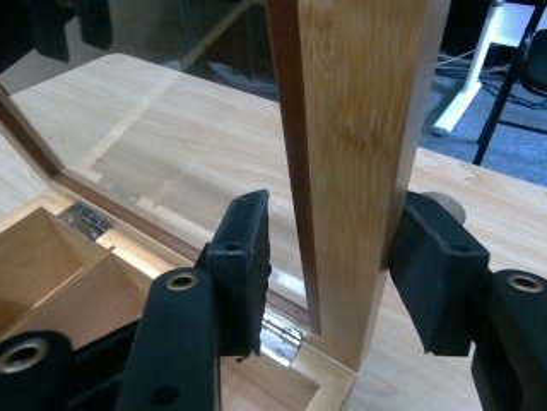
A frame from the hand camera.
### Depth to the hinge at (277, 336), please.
About 17.3 cm

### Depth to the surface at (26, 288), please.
About 25.7 cm

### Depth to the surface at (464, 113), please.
About 153.9 cm

